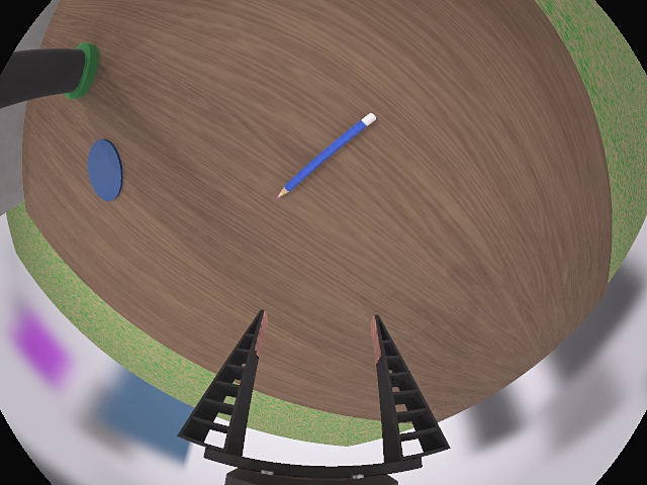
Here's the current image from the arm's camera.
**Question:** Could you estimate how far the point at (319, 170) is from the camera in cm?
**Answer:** 22

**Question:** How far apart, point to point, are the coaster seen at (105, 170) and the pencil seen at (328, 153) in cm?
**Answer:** 31

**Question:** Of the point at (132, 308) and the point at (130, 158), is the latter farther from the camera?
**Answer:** no

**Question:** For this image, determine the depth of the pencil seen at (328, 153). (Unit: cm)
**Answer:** 20

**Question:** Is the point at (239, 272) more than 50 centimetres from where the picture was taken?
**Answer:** no

